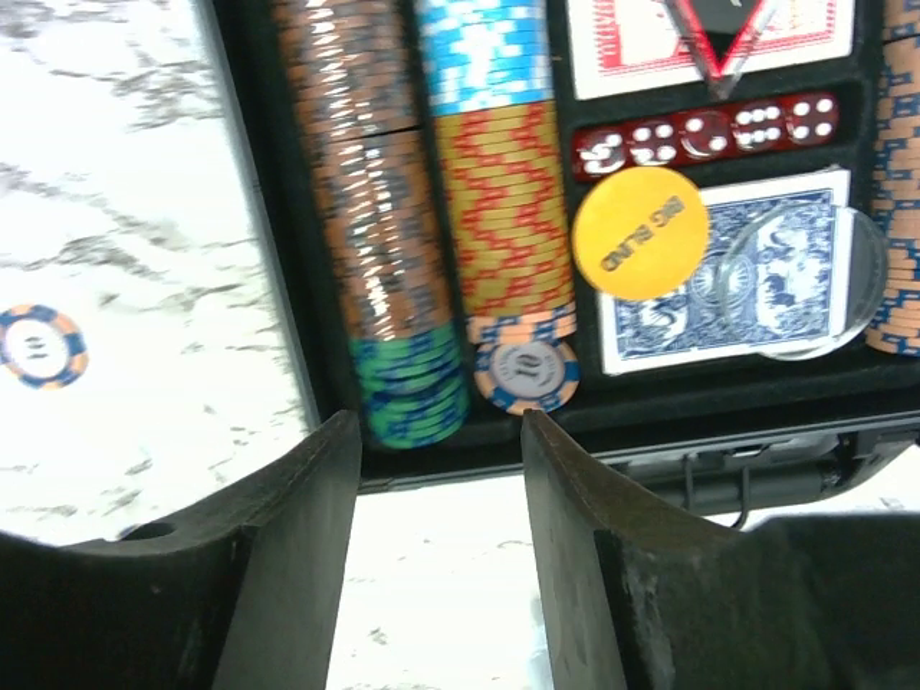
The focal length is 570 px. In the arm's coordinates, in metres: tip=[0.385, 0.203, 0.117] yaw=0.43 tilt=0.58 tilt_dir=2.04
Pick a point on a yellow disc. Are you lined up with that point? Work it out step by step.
Yellow disc: at (640, 233)
Spot straight below the gripper: (450, 353)
Offset right in the image ≈ 0.068 m
Offset up in the image ≈ 0.042 m
Image right, in the arm's axes = (cos(yaw), sin(yaw)) = (cos(0.43), sin(0.43)) = (0.909, 0.417)
Image up, in the arm's axes = (-sin(yaw), cos(yaw)) = (-0.417, 0.909)
Move = offset right · image right + offset up · image up = 0.068 · (0.909, 0.417) + 0.042 · (-0.417, 0.909) = (0.044, 0.067) m
New position = tip + move = (0.385, 0.203) + (0.044, 0.067) = (0.429, 0.270) m
Length of the move = √(0.044² + 0.067²) = 0.080 m
Lined up (within 0.02 m)? 0.080 ≥ 0.02, so no
